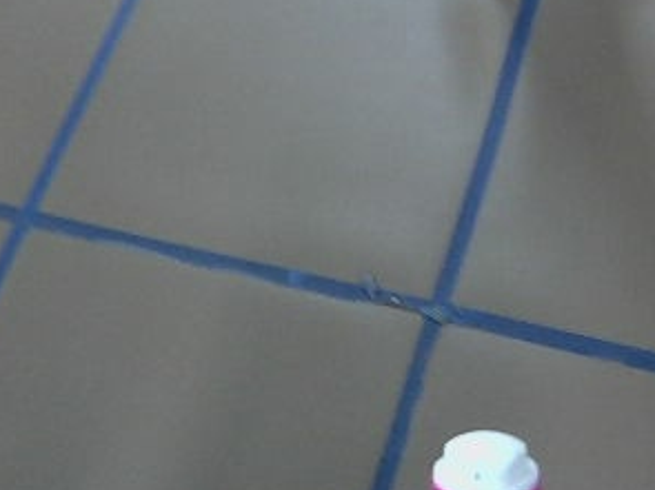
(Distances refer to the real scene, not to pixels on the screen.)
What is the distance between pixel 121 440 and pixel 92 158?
6.69 inches

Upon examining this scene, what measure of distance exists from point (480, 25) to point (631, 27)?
0.08m

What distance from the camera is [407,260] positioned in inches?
20.72

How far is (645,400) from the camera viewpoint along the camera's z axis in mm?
465

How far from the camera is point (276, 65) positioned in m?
0.60

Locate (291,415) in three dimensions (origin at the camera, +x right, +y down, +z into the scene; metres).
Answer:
(-0.017, 0.083, 0.507)

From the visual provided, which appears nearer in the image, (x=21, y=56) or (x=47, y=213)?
(x=47, y=213)

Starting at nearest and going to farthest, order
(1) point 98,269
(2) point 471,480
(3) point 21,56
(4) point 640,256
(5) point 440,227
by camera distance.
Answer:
(2) point 471,480 < (4) point 640,256 < (5) point 440,227 < (1) point 98,269 < (3) point 21,56

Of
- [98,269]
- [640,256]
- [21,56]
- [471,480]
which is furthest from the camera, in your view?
[21,56]

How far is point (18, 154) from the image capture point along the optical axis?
620 mm

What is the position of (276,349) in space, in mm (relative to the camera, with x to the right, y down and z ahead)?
(-25, 52, 524)

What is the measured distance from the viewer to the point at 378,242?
1.754 feet

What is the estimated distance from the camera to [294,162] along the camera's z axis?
1.864 feet

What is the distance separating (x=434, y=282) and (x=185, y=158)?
16.6cm

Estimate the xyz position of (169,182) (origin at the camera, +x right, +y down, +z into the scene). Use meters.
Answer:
(-0.087, -0.035, 0.584)

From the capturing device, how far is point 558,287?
499 mm

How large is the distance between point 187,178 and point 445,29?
0.17 meters

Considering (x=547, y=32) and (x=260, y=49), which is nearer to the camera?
(x=547, y=32)

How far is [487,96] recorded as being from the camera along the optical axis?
55.3cm

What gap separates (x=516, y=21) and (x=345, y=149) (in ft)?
0.39

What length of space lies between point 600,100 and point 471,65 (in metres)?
0.07

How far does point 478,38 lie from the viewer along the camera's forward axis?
1.867 feet

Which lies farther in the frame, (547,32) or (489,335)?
(547,32)
